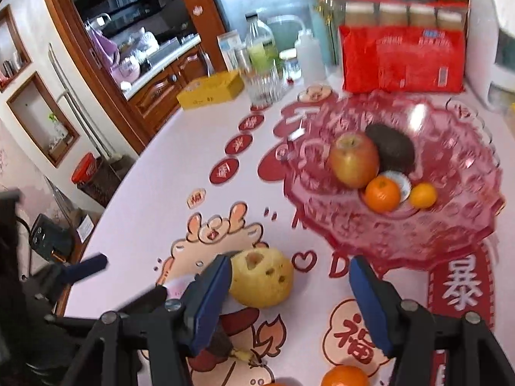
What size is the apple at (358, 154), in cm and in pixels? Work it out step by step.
True size ≈ 6.3 cm
Opposite edges: (336, 177), (372, 141)
Size in pixels = √((372 - 336)² + (177 - 141)²) = 51 px
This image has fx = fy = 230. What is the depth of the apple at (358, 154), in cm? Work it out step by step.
Distance = focal length × true size / size in pixels = 230 × 6.3 / 51 = 28.4 cm
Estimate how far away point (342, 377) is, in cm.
15.8
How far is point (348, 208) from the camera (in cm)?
28.5
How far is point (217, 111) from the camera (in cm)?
53.6
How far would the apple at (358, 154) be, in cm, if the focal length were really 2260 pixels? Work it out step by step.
Distance = focal length × true size / size in pixels = 2260 × 6.3 / 51 = 279.2 cm
